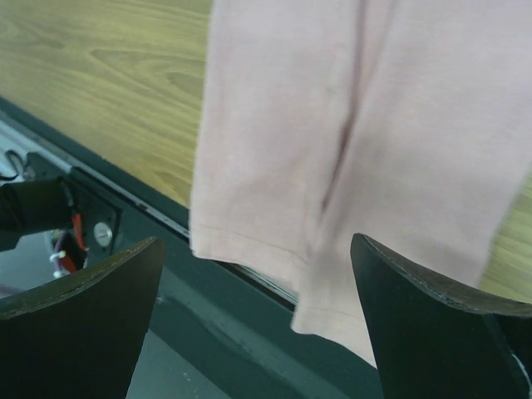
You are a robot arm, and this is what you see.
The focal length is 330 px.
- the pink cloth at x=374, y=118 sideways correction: Right 0.076 m
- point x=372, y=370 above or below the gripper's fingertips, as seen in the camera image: Below
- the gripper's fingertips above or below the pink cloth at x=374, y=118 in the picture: Below
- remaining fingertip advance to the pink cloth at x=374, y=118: 0.099 m
